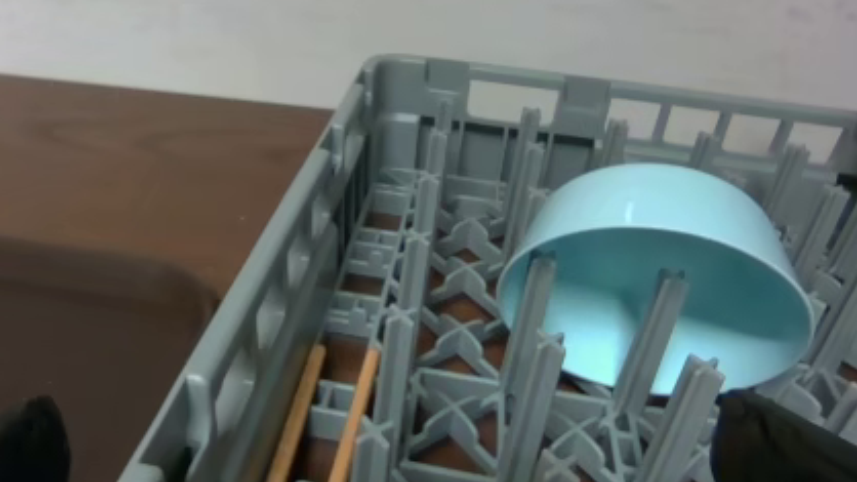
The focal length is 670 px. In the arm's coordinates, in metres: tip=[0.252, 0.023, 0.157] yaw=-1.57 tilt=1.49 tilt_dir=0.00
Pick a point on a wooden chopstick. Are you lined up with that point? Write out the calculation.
Wooden chopstick: pixel (279, 474)
Where the gripper would land, going straight down: below the image
Offset right in the image ≈ -0.031 m
Offset up in the image ≈ 0.109 m
Image right, in the arm's axes = (cos(yaw), sin(yaw)) = (cos(-1.57), sin(-1.57)) = (0.001, -1.000)
Image up, in the arm's axes = (-sin(yaw), cos(yaw)) = (1.000, 0.001)
Move = offset right × image right + offset up × image up = -0.031 × (0.001, -1.000) + 0.109 × (1.000, 0.001) = (0.109, 0.031) m
Goal = tip + move = (0.252, 0.023) + (0.109, 0.031) = (0.361, 0.054) m
Distance to move = √(0.109² + 0.031²) = 0.113 m
Lined up (within 0.02 m)? 0.113 ≥ 0.02, so no
